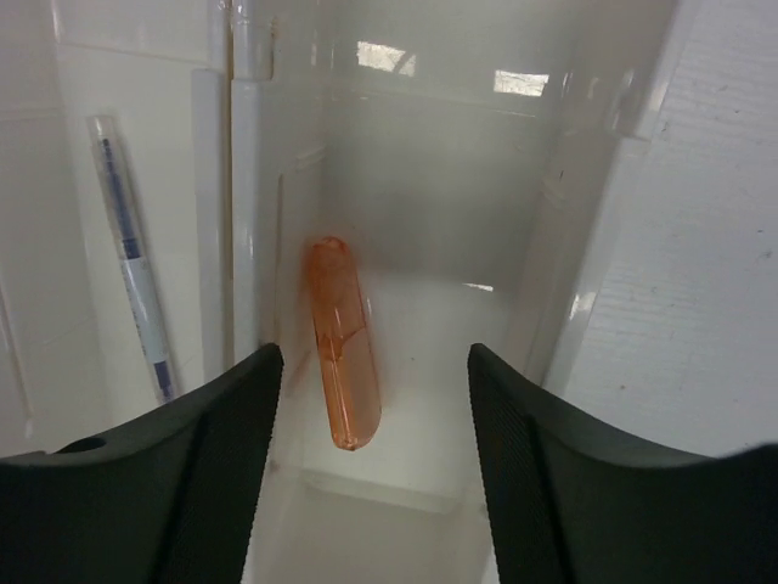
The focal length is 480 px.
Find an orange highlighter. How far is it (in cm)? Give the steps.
Pixel: (340, 343)
Opposite edges: (326, 237), (361, 447)
Size in the image = √((361 - 326)² + (447 - 237)²) = 213 px
Real size ≈ 8.3 cm
Depth = focal length · real size / size in the image = 480 · 8.3 / 213 = 18.7 cm
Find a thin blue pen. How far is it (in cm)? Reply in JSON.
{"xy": [131, 290], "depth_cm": 20.4}
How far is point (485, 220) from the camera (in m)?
0.174
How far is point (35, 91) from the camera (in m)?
0.162
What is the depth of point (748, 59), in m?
0.145
